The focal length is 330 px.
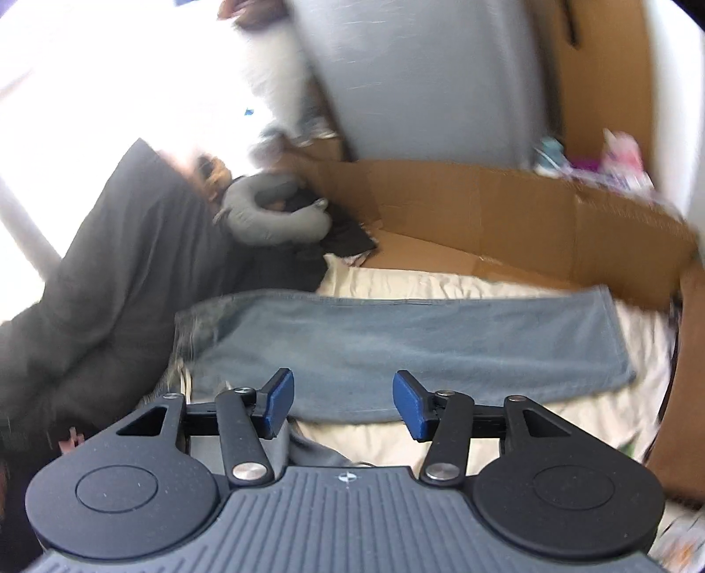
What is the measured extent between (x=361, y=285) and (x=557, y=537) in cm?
69.4

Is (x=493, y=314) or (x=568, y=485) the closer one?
(x=568, y=485)

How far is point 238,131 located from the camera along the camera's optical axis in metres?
0.81

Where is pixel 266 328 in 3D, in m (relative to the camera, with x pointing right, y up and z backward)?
(-0.180, -0.058, -0.684)

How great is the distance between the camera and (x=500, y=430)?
0.274 ft

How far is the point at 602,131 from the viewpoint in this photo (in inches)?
20.02

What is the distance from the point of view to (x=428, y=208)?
0.71 meters

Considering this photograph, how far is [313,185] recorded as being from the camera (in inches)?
33.99

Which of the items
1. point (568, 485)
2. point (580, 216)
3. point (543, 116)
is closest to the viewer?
point (568, 485)

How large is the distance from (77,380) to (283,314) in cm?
54.1

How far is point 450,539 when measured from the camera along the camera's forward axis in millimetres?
41

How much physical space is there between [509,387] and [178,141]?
976 mm

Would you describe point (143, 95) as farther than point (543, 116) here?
Yes

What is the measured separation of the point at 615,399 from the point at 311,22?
0.92 m

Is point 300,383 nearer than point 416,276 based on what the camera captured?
Yes

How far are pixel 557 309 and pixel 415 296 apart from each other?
0.946 feet

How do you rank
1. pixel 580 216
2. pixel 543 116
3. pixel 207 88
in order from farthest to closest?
1. pixel 207 88
2. pixel 543 116
3. pixel 580 216

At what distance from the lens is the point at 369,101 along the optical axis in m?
0.61

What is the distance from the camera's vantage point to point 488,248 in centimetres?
66.6

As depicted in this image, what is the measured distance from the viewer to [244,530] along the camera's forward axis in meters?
0.04

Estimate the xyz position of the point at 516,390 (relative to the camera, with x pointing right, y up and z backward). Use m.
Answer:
(0.261, -0.141, -0.459)

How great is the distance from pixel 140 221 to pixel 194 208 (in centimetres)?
14.3

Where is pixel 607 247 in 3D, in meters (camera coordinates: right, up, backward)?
(0.447, 0.094, -0.436)
